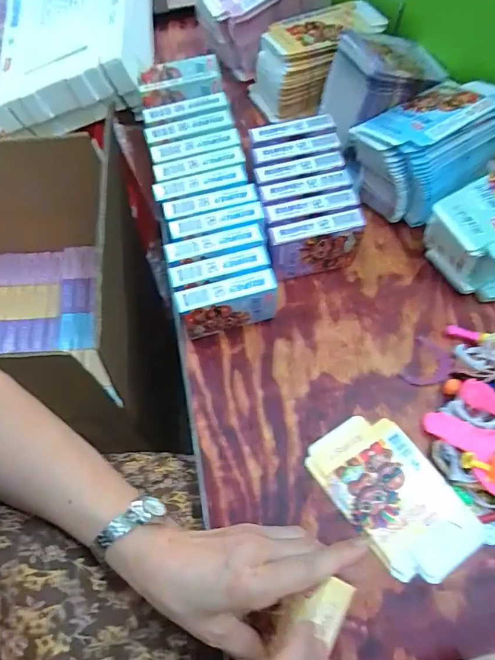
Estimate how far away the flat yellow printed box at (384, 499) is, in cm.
40.6
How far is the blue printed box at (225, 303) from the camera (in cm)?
43.6
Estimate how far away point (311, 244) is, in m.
0.445
